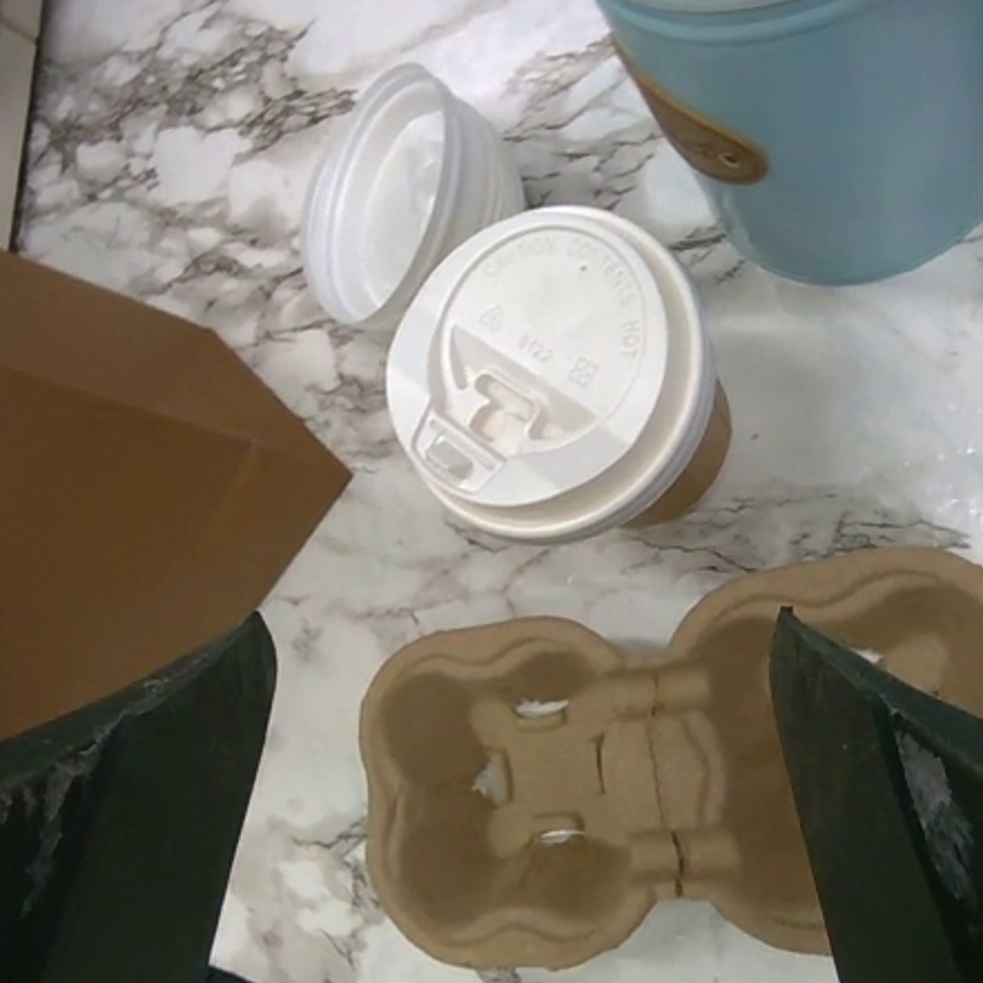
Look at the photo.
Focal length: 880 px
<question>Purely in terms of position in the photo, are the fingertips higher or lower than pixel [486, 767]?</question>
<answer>higher</answer>
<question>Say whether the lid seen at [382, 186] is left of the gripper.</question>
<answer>yes</answer>
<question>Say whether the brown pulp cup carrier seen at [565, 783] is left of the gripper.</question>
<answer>no</answer>
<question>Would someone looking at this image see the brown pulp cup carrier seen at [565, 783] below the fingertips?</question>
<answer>yes</answer>
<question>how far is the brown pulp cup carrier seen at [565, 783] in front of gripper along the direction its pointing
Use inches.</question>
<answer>approx. 1.9 inches</answer>
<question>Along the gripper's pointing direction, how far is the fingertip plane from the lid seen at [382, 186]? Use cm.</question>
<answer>approx. 23.3 centimeters</answer>
